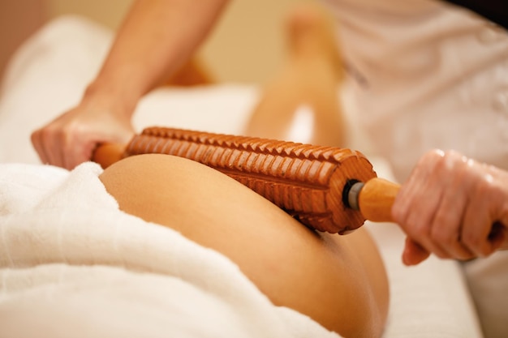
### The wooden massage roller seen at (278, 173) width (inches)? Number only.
2.2

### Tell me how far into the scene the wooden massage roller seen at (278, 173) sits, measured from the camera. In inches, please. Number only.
31.2

